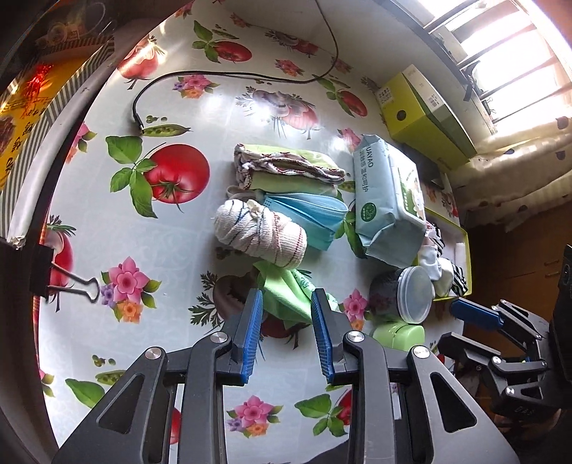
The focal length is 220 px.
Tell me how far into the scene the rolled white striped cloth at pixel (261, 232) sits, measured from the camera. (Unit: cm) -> 17.2 centimetres, roughly.
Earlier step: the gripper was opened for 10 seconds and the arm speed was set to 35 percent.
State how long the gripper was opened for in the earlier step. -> 10 seconds
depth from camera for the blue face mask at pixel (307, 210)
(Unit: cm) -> 21.2 centimetres.
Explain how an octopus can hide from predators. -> An octopus can change the colour and texture of its skin to blend in with its surroundings.
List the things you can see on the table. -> There is a rolled striped cloth, a folded blue item, a crumpled green cloth, a folded patterned cloth, a white and grey package, a yellow-green box, a tub with a pale lid and a black cable.
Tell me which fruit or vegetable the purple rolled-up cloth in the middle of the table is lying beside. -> The rolled cloth is whitish with stripes, not purple.
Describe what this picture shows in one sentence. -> A robot gripper with blue-tipped fingers hangs over a table with a floral and vegetable-print covering, where cloths, a package and other household items are gathered.
